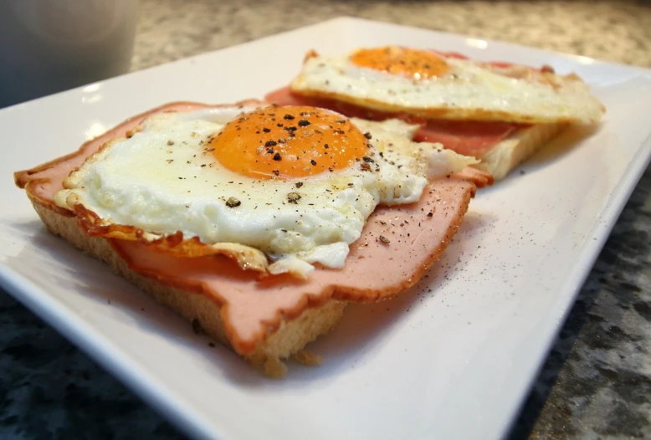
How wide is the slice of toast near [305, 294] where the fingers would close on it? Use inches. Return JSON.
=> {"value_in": 3.8}
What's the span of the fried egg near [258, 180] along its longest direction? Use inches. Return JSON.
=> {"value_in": 4.6}
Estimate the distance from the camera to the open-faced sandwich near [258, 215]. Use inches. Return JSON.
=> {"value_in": 8.1}
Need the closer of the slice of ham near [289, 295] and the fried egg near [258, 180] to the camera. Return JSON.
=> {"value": "slice of ham"}
